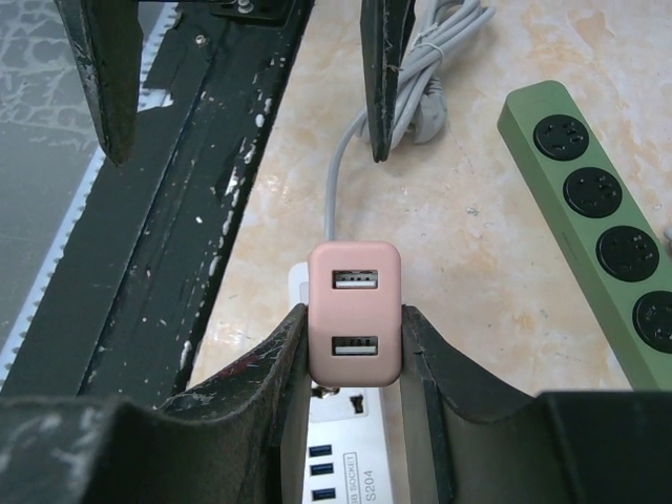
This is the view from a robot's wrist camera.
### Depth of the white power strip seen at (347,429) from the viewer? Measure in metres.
0.250 m

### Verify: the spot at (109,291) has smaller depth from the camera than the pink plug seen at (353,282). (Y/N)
N

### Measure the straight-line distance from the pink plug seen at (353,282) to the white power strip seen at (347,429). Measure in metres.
0.154 m

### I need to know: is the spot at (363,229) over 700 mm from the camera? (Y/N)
N

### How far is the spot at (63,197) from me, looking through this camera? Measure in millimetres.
364 mm

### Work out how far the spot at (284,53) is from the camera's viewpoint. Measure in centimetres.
39.5 cm

